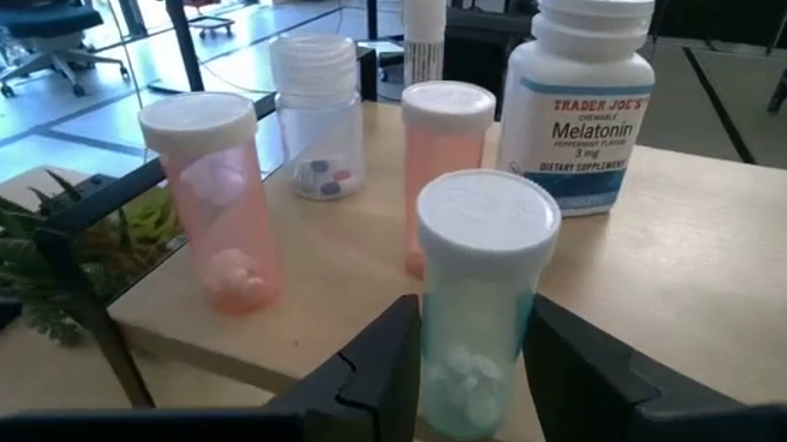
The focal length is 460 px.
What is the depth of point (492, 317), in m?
0.090
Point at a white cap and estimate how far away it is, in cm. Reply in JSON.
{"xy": [488, 212], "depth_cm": 8.6}
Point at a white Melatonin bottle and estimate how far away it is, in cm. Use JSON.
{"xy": [581, 99], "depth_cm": 15.9}
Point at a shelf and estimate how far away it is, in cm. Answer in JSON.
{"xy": [708, 290], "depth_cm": 16.2}
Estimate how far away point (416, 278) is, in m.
0.159
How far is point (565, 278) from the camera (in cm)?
16.3
